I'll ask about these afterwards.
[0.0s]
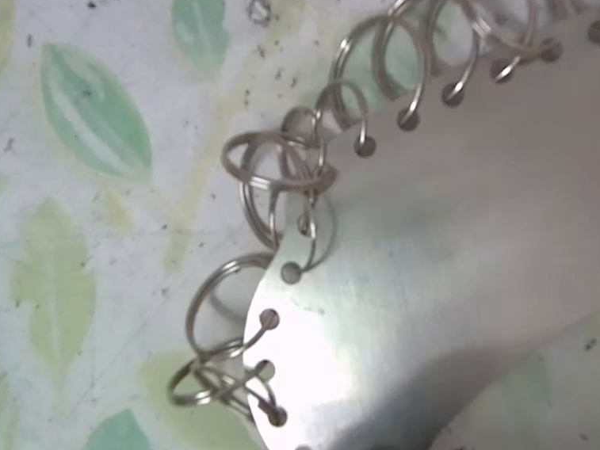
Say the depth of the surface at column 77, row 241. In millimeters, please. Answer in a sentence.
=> From where the picture was taken, the surface at column 77, row 241 is about 135 mm away.
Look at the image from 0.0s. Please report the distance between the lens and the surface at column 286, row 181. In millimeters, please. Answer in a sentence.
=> The depth of the surface at column 286, row 181 is 115 mm.
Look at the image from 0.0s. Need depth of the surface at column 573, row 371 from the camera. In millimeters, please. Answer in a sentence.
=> The camera sees the surface at column 573, row 371 at a depth of 105 mm.
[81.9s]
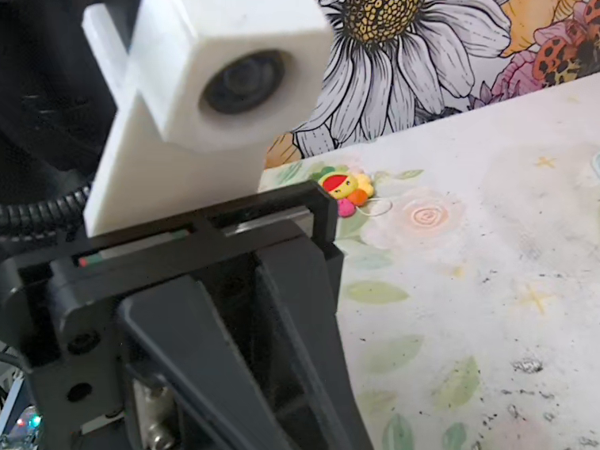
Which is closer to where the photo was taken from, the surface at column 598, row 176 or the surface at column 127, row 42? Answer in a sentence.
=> When the surface at column 598, row 176 and the surface at column 127, row 42 are compared by distance to the camera, the closer is the surface at column 127, row 42.
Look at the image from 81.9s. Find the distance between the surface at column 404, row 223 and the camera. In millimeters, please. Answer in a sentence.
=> The picture puts the surface at column 404, row 223 at a depth of 486 mm.
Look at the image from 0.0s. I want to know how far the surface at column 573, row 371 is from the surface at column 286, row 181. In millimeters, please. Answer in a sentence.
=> distance from the surface at column 573, row 371 to the surface at column 286, row 181 is roughly 71 mm
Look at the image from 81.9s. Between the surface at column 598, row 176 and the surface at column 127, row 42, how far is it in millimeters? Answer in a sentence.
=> The vector from the surface at column 127, row 42 to the surface at column 598, row 176 has a length of 467 mm.
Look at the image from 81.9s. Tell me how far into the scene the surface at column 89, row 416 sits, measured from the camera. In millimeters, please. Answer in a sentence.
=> The surface at column 89, row 416 lies at roughly 159 mm from the camera.
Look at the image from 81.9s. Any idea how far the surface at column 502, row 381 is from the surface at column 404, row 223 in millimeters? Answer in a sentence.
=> Between the surface at column 502, row 381 and the surface at column 404, row 223, the distance is 190 mm.
